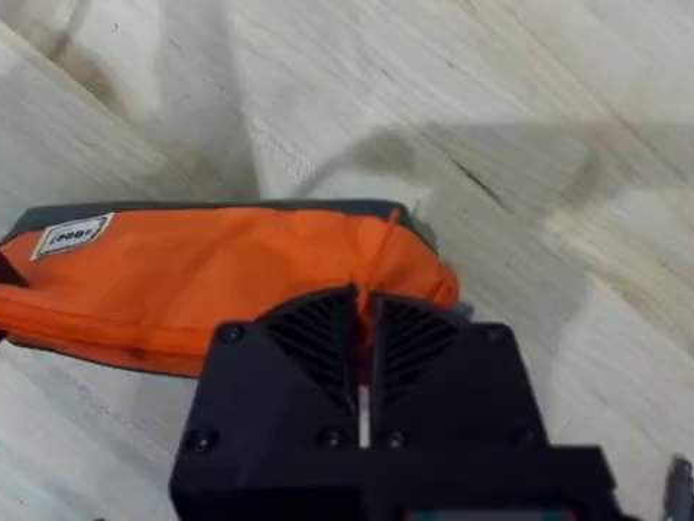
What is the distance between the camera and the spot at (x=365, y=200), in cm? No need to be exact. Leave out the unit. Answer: 27
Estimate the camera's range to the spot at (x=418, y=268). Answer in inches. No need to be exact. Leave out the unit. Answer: 9
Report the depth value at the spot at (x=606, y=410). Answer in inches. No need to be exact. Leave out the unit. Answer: 11
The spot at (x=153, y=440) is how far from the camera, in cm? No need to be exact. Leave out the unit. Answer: 31
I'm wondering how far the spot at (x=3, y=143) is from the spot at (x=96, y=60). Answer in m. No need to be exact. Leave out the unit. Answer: 0.07
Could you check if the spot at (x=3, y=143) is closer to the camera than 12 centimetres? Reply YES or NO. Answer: NO
